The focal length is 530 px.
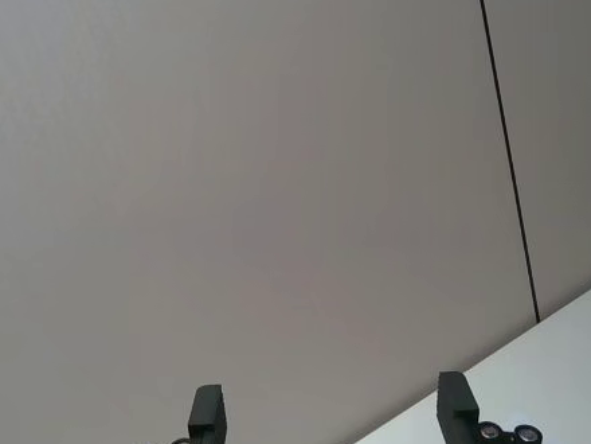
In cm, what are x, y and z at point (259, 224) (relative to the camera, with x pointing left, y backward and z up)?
(2.7, -40.0, -0.2)

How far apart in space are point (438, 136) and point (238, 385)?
0.886ft

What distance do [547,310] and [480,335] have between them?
98mm

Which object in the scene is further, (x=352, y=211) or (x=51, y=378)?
(x=352, y=211)

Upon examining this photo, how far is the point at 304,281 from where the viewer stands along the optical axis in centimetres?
42.4

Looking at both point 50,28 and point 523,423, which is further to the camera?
point 523,423

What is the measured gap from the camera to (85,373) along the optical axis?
0.358 metres

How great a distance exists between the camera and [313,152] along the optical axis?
1.352ft

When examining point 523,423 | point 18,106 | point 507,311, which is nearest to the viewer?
point 18,106

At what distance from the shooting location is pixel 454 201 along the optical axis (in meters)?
0.484

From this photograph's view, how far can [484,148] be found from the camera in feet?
1.615

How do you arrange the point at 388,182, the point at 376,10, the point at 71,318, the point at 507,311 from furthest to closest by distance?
the point at 507,311
the point at 388,182
the point at 376,10
the point at 71,318

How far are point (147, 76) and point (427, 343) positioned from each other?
33.7cm

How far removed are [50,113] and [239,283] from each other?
173mm

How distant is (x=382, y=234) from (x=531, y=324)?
0.225 m

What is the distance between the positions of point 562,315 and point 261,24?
363 millimetres

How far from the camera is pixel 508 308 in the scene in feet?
1.755

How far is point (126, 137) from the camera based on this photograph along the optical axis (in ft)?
1.142

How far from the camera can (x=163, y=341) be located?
0.379 metres

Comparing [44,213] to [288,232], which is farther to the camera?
[288,232]

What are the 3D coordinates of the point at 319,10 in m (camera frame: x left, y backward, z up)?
(-0.018, -0.397, 0.159)

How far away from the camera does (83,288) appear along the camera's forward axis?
349 mm

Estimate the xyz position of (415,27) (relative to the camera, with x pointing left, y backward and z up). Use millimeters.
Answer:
(-100, -438, 161)
